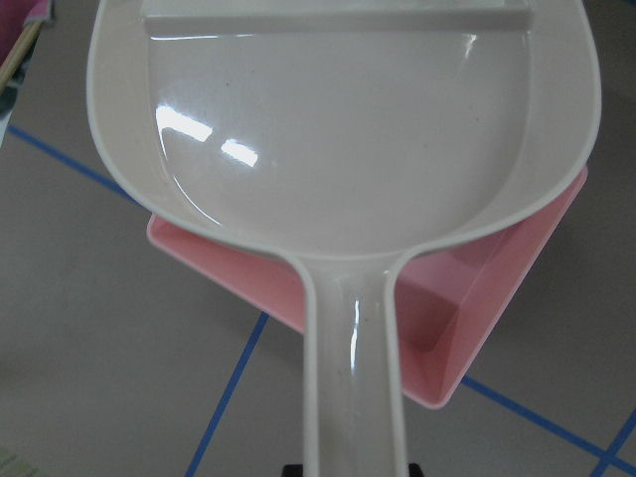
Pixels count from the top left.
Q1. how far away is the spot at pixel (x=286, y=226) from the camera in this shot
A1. Depth: 8.3 in.

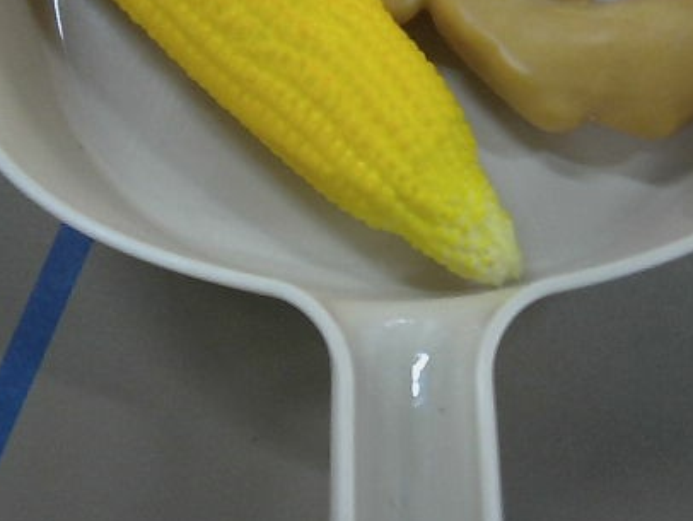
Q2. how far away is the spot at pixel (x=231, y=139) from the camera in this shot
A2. Depth: 8.4 in.

